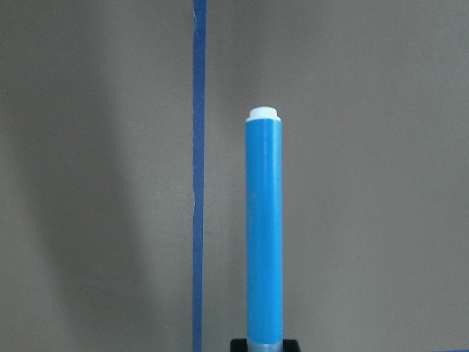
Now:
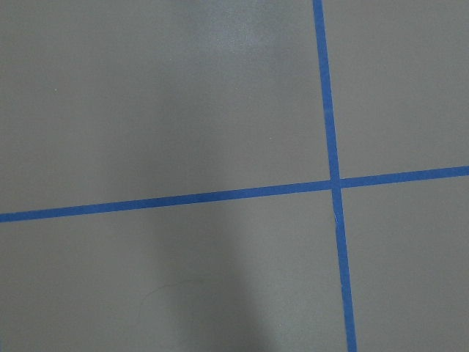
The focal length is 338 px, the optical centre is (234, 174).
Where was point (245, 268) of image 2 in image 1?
[67, 76]
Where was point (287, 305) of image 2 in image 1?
[124, 130]
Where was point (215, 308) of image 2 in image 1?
[26, 125]
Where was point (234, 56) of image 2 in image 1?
out of view
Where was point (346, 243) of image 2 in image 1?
[206, 57]
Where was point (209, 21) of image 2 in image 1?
out of view
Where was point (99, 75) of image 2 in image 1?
out of view
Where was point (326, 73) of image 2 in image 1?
out of view
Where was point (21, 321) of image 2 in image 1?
out of view
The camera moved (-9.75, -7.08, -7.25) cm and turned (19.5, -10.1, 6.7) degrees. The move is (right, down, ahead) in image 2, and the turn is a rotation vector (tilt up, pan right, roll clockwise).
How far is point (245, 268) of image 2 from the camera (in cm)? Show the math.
Match in image 1: (67, 76)
Lens distortion: small
With the camera's turn undone = (67, 76) rotated by (-19.5, 10.1, -6.7) degrees = (137, 211)
Disparity in x = 137 - 245 = -108 px
Pixels from centre = 137 - 234 = -97 px
Depth = (focal length * move right - pixels from centre * move ahead) / disparity = (338 * (-9.75) - (-97) * (-7.25)) / (-108) = (-3295.5 - 703.25) / (-108) = -3998.75 / (-108) = 37.0 cm
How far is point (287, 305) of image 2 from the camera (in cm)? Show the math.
Match in image 1: (124, 130)
Lens distortion: small
With the camera's turn undone = (124, 130) rotated by (-19.5, 10.1, -6.7) degrees = (188, 255)
Disparity in x = 188 - 287 = -99 px
Pixels from centre = 188 - 234 = -46 px
Depth = (focal length * move right - pixels from centre * move ahead) / disparity = (338 * (-9.75) - (-46) * (-7.25)) / (-99) = (-3295.5 - 333.5) / (-99) = -3629 / (-99) = 36.7 cm
